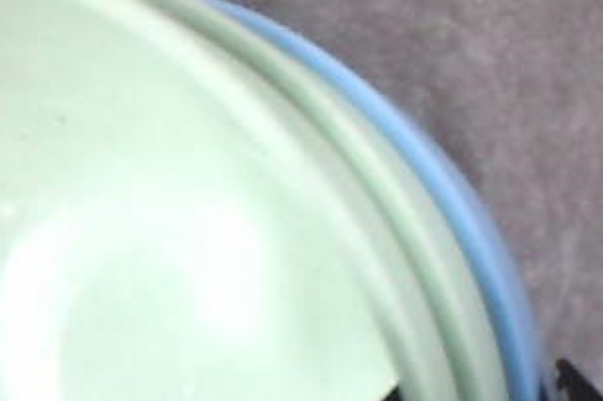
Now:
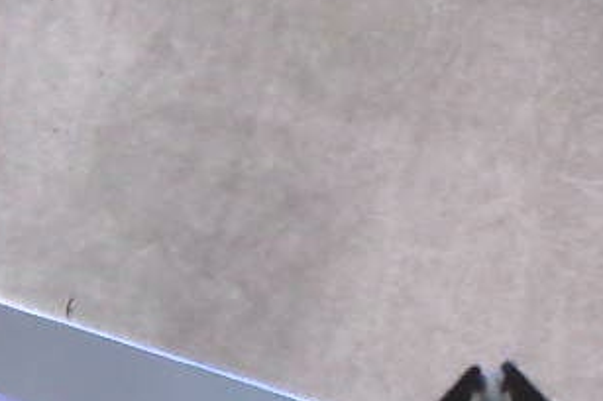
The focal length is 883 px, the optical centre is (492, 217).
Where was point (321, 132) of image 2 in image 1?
out of view
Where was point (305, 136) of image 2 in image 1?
out of view
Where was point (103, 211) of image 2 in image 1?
out of view
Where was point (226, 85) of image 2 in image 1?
out of view
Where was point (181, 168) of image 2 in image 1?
out of view
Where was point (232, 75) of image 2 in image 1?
out of view
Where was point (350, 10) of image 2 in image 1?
out of view
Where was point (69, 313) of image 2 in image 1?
out of view
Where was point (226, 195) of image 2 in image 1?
out of view
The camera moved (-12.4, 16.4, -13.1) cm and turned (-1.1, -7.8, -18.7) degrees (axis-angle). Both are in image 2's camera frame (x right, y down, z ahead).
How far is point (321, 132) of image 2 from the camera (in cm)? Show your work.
Same point in image 1: out of view, so can't triangulate
Depth ≈ 38.1 cm
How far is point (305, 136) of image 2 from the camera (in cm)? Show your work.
Same point in image 1: out of view, so can't triangulate
Depth ≈ 38.4 cm
